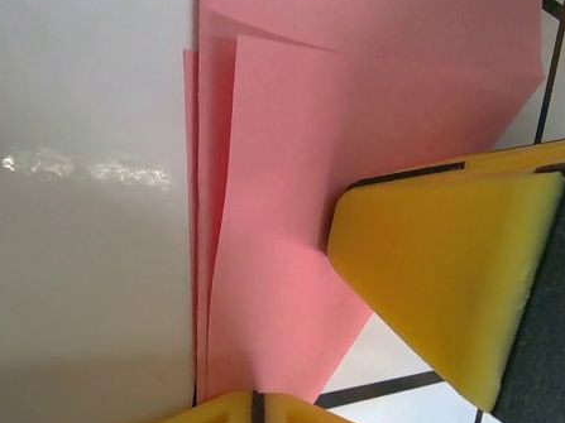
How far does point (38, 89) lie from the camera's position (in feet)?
0.207

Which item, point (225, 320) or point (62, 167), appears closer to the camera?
point (62, 167)

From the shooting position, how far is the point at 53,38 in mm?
63

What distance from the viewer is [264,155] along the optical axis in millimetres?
86

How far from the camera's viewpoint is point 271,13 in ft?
0.274

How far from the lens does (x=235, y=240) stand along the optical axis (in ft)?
0.279

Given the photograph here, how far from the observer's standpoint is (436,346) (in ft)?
0.250

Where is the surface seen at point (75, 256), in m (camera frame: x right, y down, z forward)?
(-0.029, 0.006, 0.069)

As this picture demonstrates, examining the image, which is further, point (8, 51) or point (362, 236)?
point (362, 236)

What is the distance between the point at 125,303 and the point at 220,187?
0.024 meters

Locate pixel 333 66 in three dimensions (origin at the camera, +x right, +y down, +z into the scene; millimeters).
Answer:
(9, -26, 93)

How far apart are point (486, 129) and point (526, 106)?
0.76 inches

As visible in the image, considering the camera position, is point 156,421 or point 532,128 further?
point 532,128

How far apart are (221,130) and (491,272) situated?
0.045 meters

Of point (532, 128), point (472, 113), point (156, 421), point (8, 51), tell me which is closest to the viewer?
point (8, 51)

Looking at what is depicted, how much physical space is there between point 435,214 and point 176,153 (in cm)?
4.1

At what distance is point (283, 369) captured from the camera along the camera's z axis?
9.7 cm

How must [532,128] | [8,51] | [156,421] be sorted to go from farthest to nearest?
[532,128], [156,421], [8,51]

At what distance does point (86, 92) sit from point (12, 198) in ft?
0.057

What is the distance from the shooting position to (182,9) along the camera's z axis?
74 millimetres

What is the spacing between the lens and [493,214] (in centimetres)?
7.0

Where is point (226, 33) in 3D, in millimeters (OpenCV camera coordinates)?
(-9, -28, 79)

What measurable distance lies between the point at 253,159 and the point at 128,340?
0.117 feet
